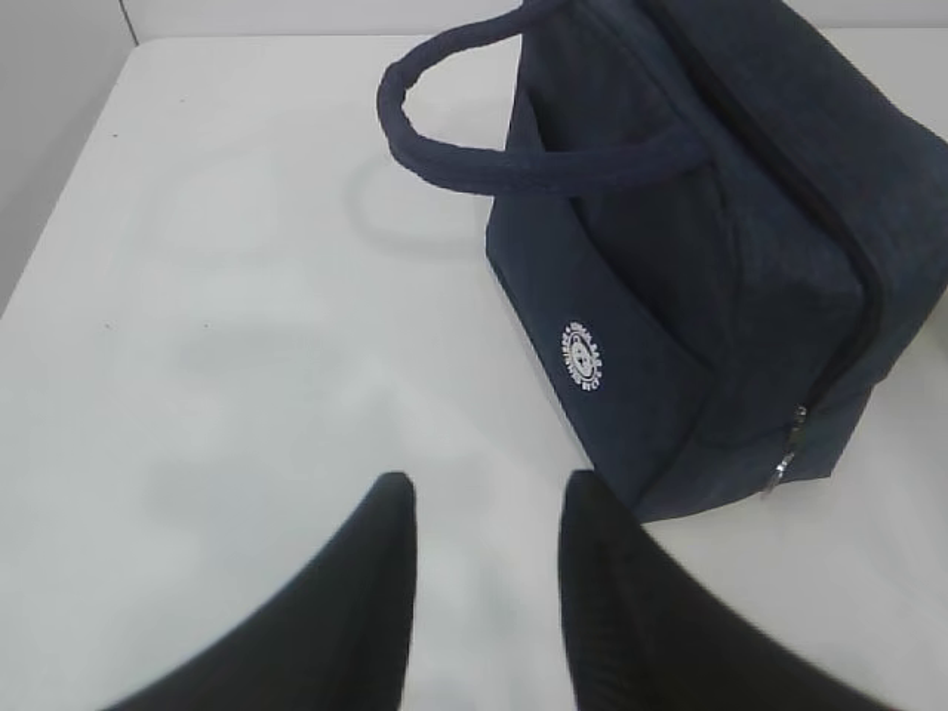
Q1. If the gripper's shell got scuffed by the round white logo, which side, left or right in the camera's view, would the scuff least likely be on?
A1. Left

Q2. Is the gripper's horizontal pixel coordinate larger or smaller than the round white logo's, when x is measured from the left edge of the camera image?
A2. Smaller

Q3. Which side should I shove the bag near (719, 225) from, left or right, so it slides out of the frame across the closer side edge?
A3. Left

